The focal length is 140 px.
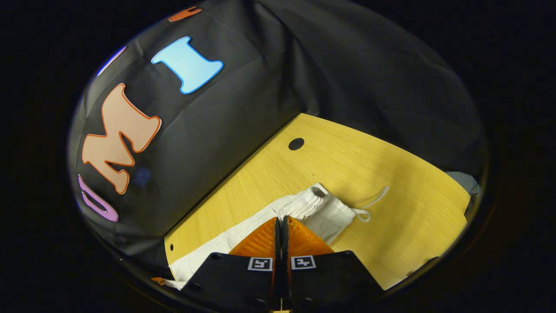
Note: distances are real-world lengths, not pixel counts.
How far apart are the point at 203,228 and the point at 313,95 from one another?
736 millimetres

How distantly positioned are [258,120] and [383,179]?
0.416 metres

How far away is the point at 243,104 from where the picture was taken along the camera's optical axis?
0.406 meters

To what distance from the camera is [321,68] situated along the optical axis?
0.508 metres

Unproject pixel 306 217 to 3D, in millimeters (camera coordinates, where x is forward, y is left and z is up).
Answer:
(146, -33, -81)

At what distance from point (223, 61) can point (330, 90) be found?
49.1 centimetres

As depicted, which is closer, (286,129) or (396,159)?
(396,159)

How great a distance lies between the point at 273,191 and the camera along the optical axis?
1.190ft

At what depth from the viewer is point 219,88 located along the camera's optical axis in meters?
0.361

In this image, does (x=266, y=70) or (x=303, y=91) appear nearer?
(x=266, y=70)

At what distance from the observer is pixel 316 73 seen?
507 millimetres

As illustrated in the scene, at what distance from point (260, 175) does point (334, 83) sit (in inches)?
22.72

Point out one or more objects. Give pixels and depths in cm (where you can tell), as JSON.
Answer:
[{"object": "gathered elastic waist", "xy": [321, 208]}, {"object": "table", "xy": [390, 165], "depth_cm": 23.8}, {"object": "white drawstring", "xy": [384, 192], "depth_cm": 21.4}]

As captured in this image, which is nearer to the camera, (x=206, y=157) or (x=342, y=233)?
(x=342, y=233)

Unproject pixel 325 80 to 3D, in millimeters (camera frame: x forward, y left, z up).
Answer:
(537, -223, 406)

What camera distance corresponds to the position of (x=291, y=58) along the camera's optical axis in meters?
0.445

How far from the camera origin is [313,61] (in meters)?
0.485

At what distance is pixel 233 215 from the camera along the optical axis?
0.369 meters
